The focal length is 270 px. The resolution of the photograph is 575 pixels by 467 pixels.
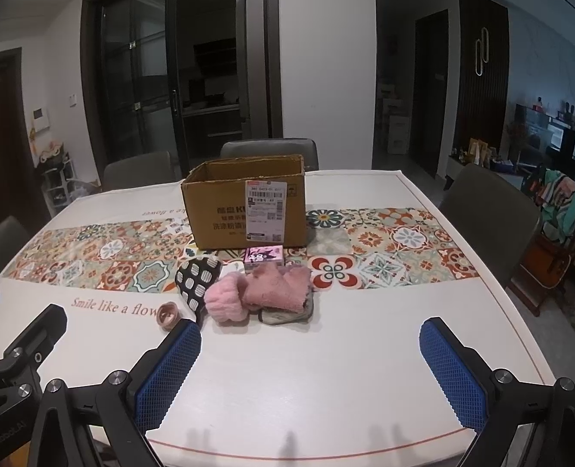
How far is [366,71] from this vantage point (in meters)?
1.345

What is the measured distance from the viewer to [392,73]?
321.0cm

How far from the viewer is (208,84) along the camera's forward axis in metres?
3.326

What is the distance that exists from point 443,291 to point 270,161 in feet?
1.434

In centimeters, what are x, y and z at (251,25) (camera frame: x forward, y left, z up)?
(134.4, 26.7, 136.5)

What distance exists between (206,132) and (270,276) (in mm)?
3515

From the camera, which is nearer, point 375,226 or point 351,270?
point 351,270

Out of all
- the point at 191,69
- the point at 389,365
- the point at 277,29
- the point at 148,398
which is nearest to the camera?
the point at 148,398

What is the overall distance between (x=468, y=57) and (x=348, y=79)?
5.144 feet

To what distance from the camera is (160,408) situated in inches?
2.72

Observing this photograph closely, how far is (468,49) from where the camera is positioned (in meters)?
1.624

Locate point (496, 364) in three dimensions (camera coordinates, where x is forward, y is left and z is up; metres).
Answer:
(0.252, -0.289, -0.183)

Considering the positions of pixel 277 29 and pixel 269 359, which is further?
pixel 277 29

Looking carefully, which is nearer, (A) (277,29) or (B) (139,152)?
(A) (277,29)

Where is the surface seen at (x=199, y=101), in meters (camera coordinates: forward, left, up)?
(3.467, 1.344, 1.970)

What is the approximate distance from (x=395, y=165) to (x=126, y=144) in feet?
9.814

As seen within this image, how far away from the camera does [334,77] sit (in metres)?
1.383

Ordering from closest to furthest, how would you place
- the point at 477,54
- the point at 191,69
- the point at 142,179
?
the point at 142,179 < the point at 477,54 < the point at 191,69

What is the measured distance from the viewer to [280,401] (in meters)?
0.266

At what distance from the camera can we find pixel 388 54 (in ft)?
10.091

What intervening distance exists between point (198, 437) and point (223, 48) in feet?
12.976

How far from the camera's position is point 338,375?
28.9 centimetres

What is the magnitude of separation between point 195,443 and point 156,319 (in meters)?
0.202
